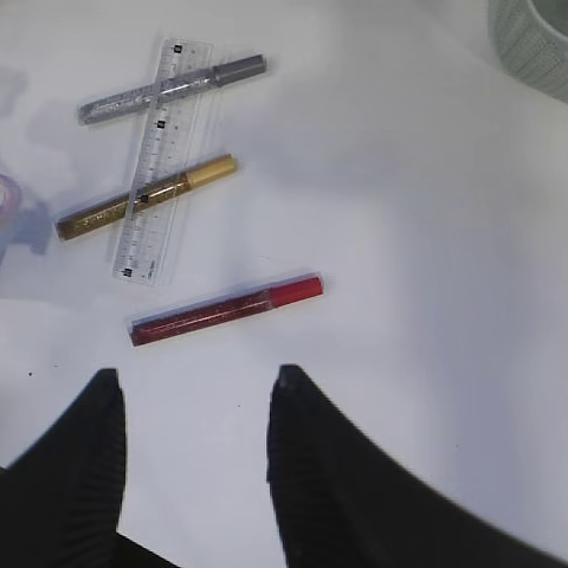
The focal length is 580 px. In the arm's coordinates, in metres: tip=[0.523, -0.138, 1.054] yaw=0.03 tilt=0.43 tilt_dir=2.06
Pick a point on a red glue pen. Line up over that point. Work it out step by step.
Red glue pen: at (226, 308)
Going straight down, the gripper lands at: (265, 283)
Offset right in the picture ~ -0.024 m
Offset up in the picture ~ -0.015 m
Picture right, in the arm's axes = (cos(yaw), sin(yaw)) = (cos(0.03), sin(0.03)) = (1.000, 0.030)
Picture up, in the arm's axes = (-sin(yaw), cos(yaw)) = (-0.030, 1.000)
Move = offset right * picture right + offset up * picture up = -0.024 * (1.000, 0.030) + (-0.015) * (-0.030, 1.000) = (-0.024, -0.016) m
New position = tip + move = (0.523, -0.138) + (-0.024, -0.016) = (0.499, -0.154) m
Length of the move = sqrt((-0.024)**2 + (-0.016)**2) = 0.029 m
Lined up already (within 0.02 m)? 0.029 >= 0.02, so no
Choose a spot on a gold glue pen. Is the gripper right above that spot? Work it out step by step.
Gold glue pen: at (143, 197)
Going straight down, the gripper lands at: (265, 283)
Offset right in the picture ~ -0.080 m
Offset up in the picture ~ 0.057 m
Picture right, in the arm's axes = (cos(yaw), sin(yaw)) = (cos(0.03), sin(0.03)) = (1.000, 0.030)
Picture up, in the arm's axes = (-sin(yaw), cos(yaw)) = (-0.030, 1.000)
Move = offset right * picture right + offset up * picture up = -0.080 * (1.000, 0.030) + 0.057 * (-0.030, 1.000) = (-0.082, 0.055) m
New position = tip + move = (0.523, -0.138) + (-0.082, 0.055) = (0.441, -0.083) m
Length of the move = sqrt((-0.082)**2 + 0.055**2) = 0.099 m
Lined up (within 0.02 m)? 0.099 >= 0.02, so no
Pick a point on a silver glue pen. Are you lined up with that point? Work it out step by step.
Silver glue pen: at (174, 86)
Going straight down, the gripper lands at: (265, 283)
Offset right in the picture ~ -0.060 m
Offset up in the picture ~ 0.130 m
Picture right, in the arm's axes = (cos(yaw), sin(yaw)) = (cos(0.03), sin(0.03)) = (1.000, 0.030)
Picture up, in the arm's axes = (-sin(yaw), cos(yaw)) = (-0.030, 1.000)
Move = offset right * picture right + offset up * picture up = -0.060 * (1.000, 0.030) + 0.130 * (-0.030, 1.000) = (-0.064, 0.128) m
New position = tip + move = (0.523, -0.138) + (-0.064, 0.128) = (0.459, -0.010) m
Length of the move = sqrt((-0.064)**2 + 0.128**2) = 0.143 m
Lined up (within 0.02 m)? 0.143 >= 0.02, so no
